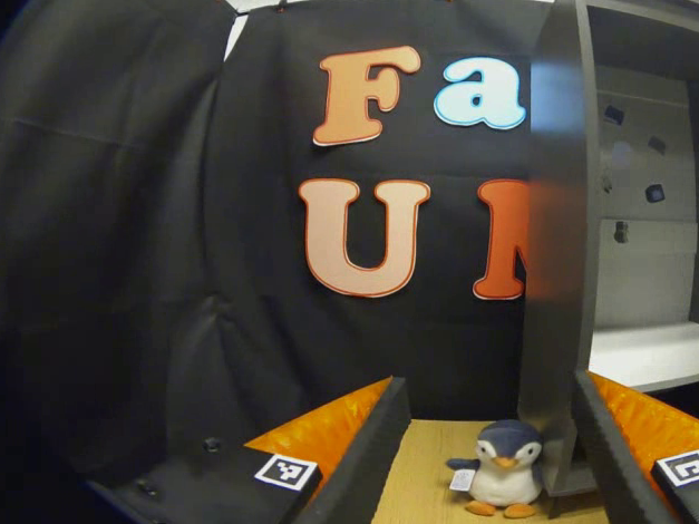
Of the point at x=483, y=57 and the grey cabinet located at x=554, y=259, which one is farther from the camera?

Probably the point at x=483, y=57.

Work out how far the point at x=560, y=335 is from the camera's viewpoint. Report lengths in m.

Roughly 0.393 m from the viewpoint.

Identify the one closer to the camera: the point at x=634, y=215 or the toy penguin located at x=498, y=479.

The toy penguin located at x=498, y=479 is nearer.

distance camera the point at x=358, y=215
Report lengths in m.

Around 0.843 m.

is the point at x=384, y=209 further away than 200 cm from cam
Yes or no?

no

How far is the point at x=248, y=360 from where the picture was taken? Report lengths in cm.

Approximately 95.5 cm.

